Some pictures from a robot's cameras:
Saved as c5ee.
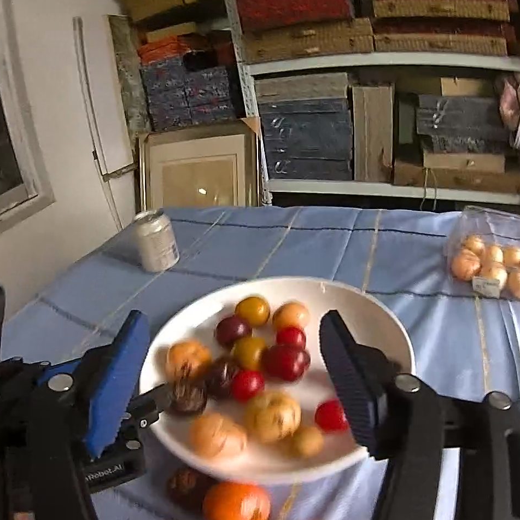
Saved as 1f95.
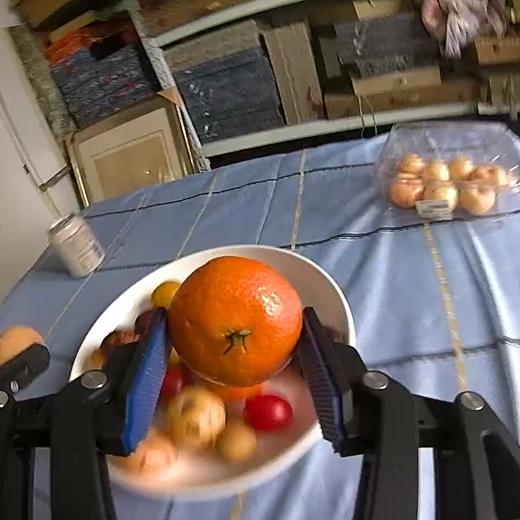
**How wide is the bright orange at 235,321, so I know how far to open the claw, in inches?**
Roughly 2 inches.

